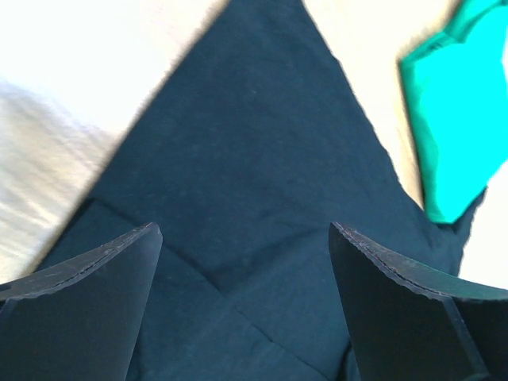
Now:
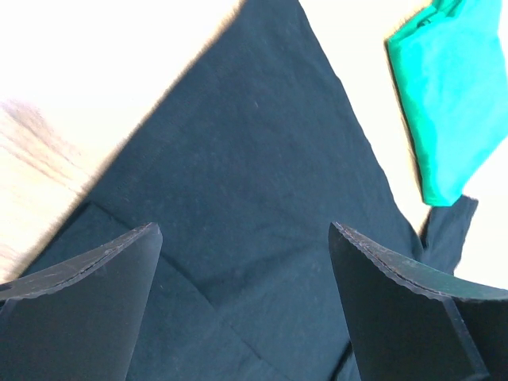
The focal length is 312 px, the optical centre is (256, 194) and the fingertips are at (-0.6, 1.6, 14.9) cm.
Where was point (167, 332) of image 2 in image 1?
[179, 322]
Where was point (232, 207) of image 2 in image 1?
[235, 196]
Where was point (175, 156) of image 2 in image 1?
[175, 149]
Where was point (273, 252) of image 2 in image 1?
[279, 238]
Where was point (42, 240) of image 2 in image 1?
[51, 236]
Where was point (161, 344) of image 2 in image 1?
[173, 333]
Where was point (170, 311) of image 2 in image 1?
[180, 301]
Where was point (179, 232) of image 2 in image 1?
[183, 224]
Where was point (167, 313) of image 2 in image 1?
[178, 303]
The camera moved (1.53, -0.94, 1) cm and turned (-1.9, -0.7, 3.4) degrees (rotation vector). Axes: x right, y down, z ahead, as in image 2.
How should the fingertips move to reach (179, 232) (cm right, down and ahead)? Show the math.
In image 1: (183, 224)
Lens distortion: small
Without the rotation = (183, 224) rotated by (1.9, 0.7, -3.4) degrees = (189, 218)
Shift in y = 218 − 232 = -14 px
Pixels from centre = 218 − 194 = 24 px
Depth = (focal length × move down − pixels from centre × move ahead) / shift = (312 × (-0.94) − 24 × 1) / (-14) = (-293.28 − 24) / (-14) = -317.28 / (-14) = 22.7 cm
Right of the camera = (x − centre x) × depth / focal length = (179 − 256) × 22.7 / 312 = -5.6 cm
Down from the camera = (y − centre y) × depth / focal length = (232 − 194) × 22.7 / 312 = 2.8 cm
From the fingertips = (right, down, depth) − fingertips = (-5.6, 2.8, 22.7) − (-0.6, 1.6, 14.9) = (-5.0, 1.2, 7.8) cm
If I closed now, would that point be between the fingertips? no
